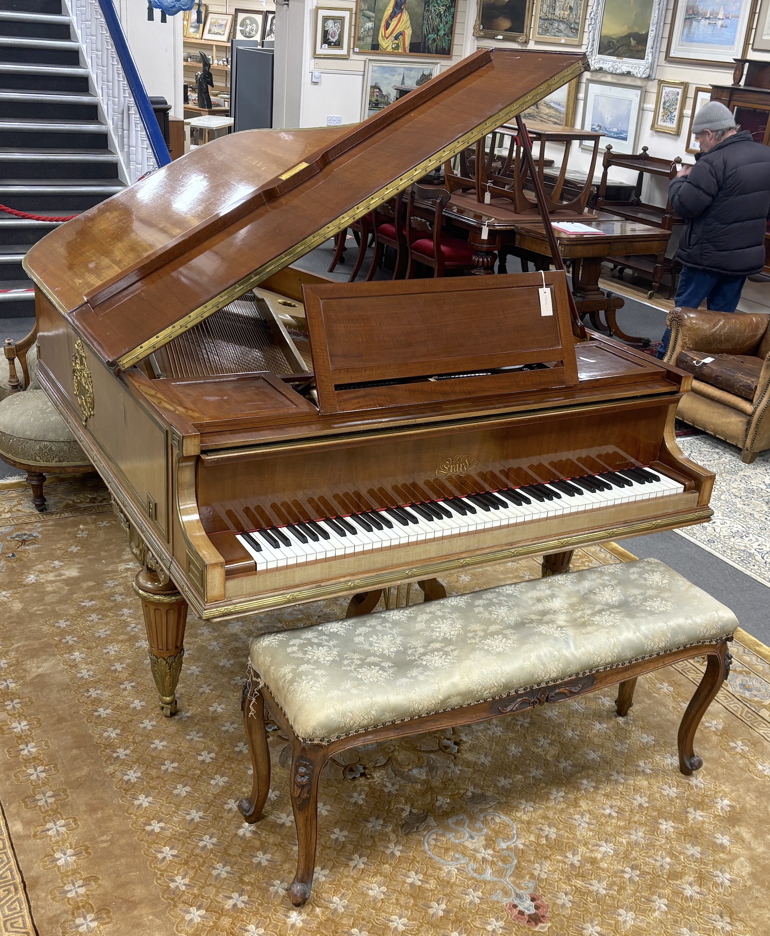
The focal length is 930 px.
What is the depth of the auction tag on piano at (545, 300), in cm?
282.4
